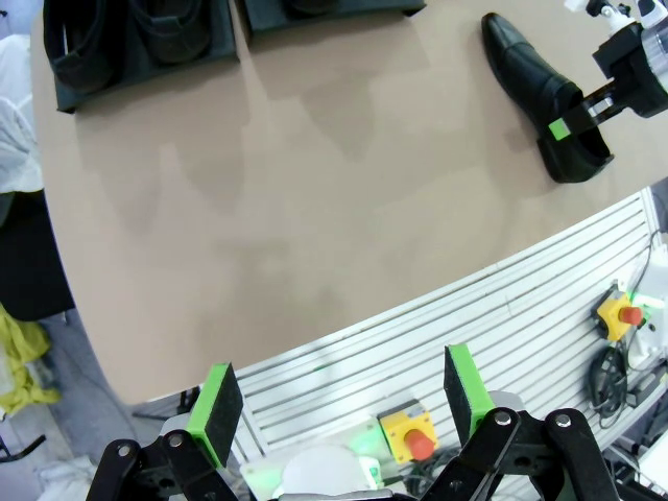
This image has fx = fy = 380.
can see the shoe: yes
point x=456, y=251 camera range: 45 centimeters
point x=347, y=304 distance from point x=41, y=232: 89 centimeters
